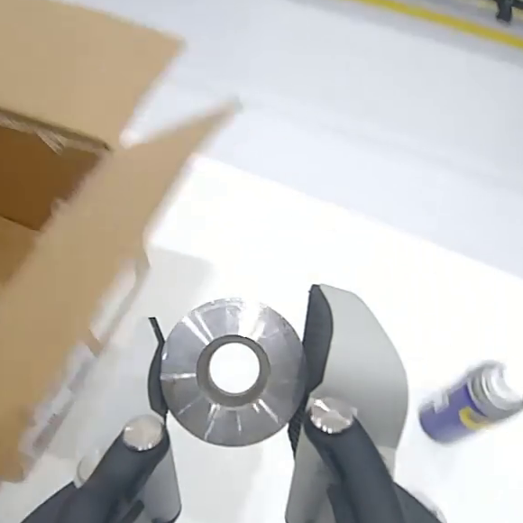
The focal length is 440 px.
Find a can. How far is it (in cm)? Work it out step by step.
Location: (485, 396)
Endpoints: (455, 384), (486, 426)
Size in the image = √((486 - 455)² + (426 - 384)²) = 52 px
Physical size ≈ 3.6 cm
Distance = focal length × physical size / size in the image = 440 × 3.6 / 52 = 30.5 cm
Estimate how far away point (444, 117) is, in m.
1.560
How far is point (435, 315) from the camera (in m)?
0.436
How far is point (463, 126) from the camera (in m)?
1.542
